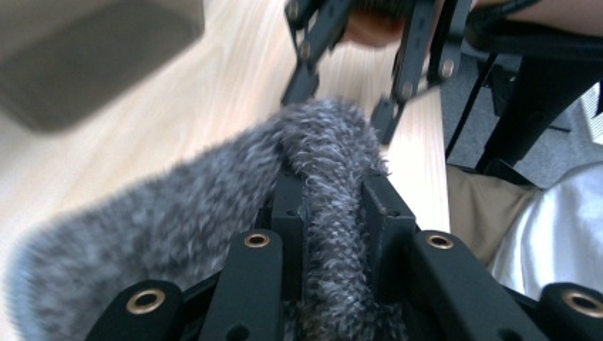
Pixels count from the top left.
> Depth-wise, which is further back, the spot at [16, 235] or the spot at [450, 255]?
the spot at [16, 235]
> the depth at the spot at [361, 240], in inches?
3.3 inches
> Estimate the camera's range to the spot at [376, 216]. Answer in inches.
3.1 inches
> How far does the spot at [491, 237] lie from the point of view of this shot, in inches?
13.3 inches
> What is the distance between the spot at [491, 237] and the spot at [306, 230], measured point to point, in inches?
13.2 inches
